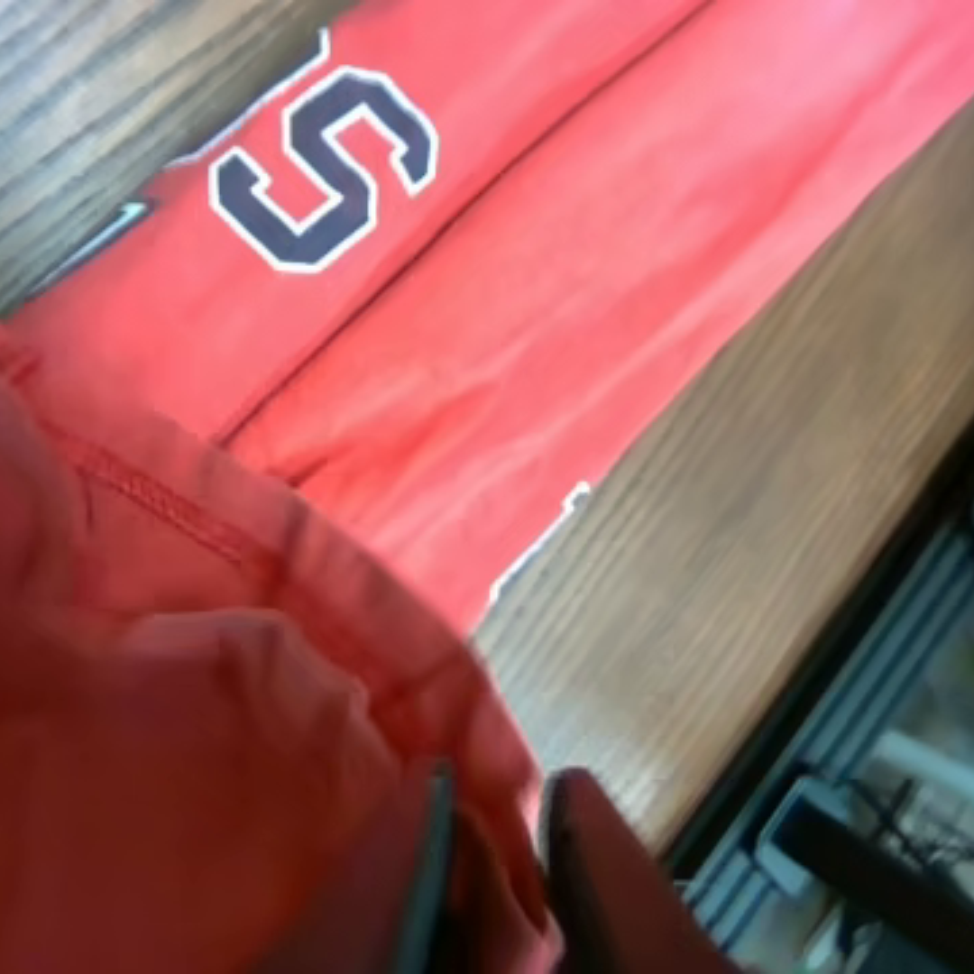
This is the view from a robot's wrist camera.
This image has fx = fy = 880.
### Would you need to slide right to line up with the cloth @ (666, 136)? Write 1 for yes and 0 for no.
1

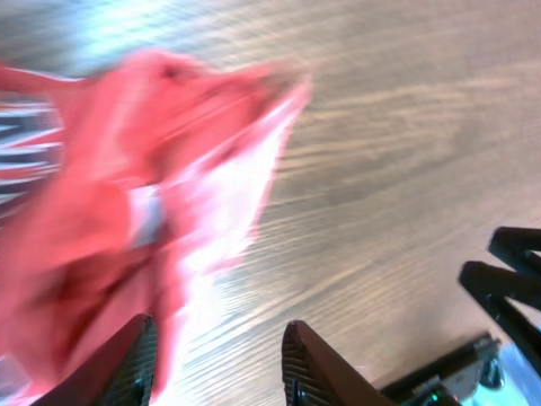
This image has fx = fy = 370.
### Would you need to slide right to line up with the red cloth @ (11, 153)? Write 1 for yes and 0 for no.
0

